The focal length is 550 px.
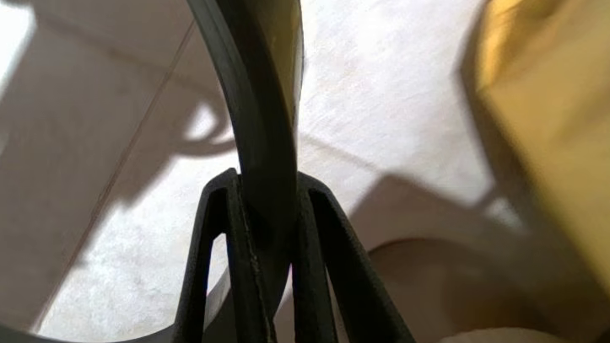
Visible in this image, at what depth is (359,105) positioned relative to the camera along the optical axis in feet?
1.26

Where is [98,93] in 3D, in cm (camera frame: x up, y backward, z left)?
(4.7, -31.5, 12.3)

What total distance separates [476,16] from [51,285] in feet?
1.13

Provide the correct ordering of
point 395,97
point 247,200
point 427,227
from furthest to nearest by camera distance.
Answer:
point 427,227 > point 395,97 > point 247,200

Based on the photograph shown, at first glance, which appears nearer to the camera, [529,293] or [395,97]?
[395,97]

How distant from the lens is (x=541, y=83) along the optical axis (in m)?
0.33

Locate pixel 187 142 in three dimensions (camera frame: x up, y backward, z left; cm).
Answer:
(1.9, -35.2, 7.7)

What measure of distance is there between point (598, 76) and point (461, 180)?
0.16m

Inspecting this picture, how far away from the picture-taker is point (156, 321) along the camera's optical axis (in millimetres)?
429

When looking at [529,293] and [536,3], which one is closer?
[536,3]

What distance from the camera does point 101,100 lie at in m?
0.32

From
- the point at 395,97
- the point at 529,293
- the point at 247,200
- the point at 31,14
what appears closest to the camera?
the point at 247,200

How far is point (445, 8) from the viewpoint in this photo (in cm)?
36.7

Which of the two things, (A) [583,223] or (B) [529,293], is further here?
(B) [529,293]

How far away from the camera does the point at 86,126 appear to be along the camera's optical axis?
322 mm

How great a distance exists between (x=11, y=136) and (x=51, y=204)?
0.05 metres

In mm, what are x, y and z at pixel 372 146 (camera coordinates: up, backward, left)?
(17, -406, -46)

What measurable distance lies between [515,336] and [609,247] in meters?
0.09

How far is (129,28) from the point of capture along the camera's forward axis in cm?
30.3

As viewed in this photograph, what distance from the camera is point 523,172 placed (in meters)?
0.47

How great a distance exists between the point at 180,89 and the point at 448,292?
0.24 meters

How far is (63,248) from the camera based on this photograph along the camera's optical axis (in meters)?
0.36

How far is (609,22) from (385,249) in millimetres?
219
